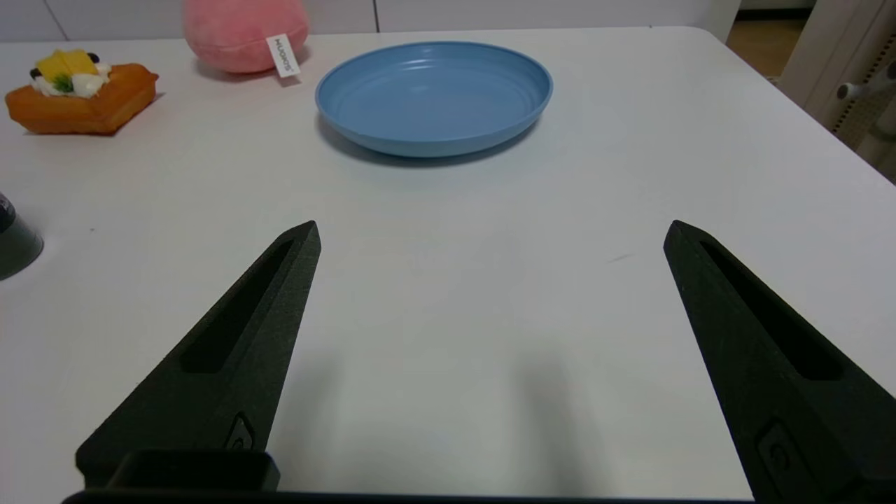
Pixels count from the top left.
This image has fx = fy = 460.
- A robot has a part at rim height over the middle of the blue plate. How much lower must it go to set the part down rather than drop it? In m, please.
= 0.022
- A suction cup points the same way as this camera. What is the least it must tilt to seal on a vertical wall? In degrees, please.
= 43
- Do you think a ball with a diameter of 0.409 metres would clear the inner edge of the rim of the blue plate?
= no
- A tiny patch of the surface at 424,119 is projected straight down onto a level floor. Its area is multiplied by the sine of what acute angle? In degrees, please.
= 89
